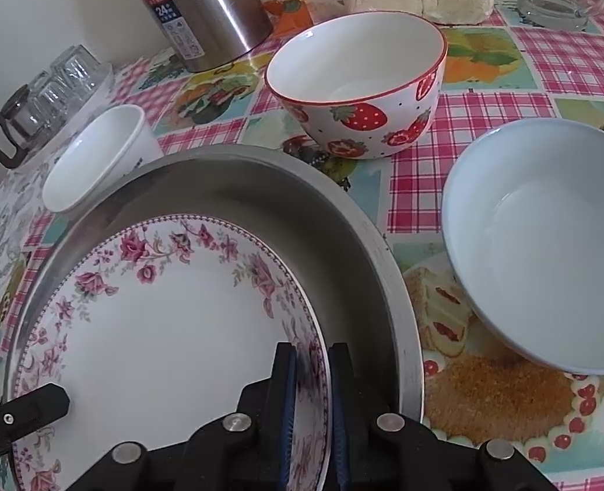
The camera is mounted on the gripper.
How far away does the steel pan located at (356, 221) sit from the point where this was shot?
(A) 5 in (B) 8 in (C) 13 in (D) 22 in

(A)

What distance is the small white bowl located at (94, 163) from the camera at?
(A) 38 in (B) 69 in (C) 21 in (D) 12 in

(D)

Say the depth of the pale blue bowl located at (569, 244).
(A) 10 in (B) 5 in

(B)

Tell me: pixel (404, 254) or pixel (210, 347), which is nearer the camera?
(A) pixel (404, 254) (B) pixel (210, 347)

(B)

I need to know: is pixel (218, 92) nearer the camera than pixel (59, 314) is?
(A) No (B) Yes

(A)

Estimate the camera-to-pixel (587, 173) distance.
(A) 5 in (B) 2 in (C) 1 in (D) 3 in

(A)

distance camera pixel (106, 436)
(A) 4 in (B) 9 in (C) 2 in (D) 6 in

(D)

